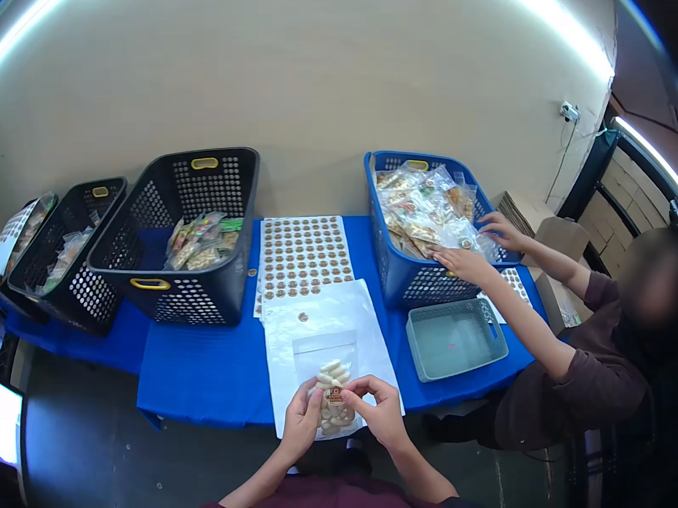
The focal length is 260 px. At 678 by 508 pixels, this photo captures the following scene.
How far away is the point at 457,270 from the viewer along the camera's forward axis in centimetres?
55.7

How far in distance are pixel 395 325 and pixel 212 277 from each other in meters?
0.571

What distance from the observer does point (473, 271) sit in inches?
20.53

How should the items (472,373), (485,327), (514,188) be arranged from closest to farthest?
(472,373)
(485,327)
(514,188)

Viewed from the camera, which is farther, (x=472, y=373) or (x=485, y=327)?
(x=485, y=327)

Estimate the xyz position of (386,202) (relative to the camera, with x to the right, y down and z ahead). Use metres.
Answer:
(0.160, -0.174, 0.856)

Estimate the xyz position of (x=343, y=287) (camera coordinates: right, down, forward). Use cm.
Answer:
(1.5, 11.6, 88.9)

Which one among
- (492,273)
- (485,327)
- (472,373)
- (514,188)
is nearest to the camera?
(492,273)

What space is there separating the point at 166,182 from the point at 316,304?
2.383 feet

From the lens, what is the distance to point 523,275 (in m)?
1.067

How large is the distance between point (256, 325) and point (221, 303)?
186 millimetres

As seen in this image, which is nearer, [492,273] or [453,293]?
[492,273]

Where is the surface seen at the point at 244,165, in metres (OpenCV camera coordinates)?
(-0.335, -0.320, 0.853)

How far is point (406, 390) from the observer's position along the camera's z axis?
2.130ft

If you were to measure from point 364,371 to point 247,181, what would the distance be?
0.759 meters

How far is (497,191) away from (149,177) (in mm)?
2437

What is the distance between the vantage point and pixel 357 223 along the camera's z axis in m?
1.087

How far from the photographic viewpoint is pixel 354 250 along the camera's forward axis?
100.7 centimetres

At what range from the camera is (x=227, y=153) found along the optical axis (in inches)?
31.56

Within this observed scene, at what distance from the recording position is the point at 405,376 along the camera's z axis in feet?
2.252

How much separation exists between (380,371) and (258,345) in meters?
0.366

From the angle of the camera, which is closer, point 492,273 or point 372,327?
point 492,273

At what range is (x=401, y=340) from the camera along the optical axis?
76.9 cm
